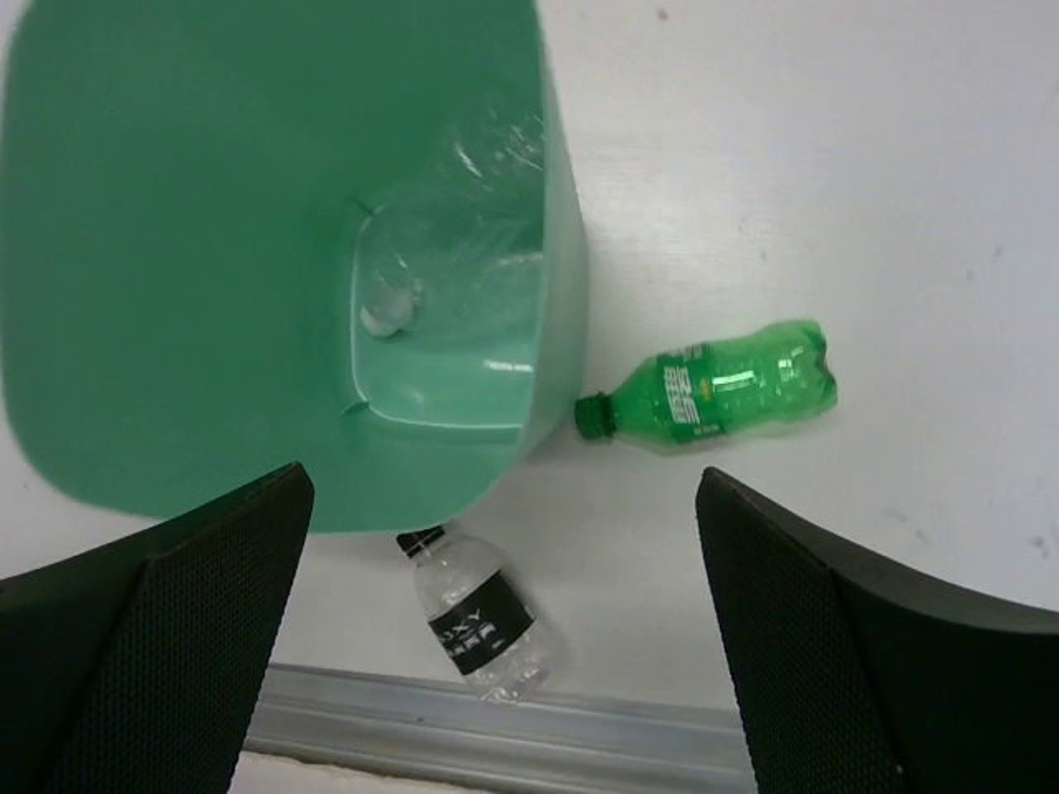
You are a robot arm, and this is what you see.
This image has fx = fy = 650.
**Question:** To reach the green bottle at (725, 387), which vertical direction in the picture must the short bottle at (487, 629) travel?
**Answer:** up

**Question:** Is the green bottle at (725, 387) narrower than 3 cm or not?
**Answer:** no

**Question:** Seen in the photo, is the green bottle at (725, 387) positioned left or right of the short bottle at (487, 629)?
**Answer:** right

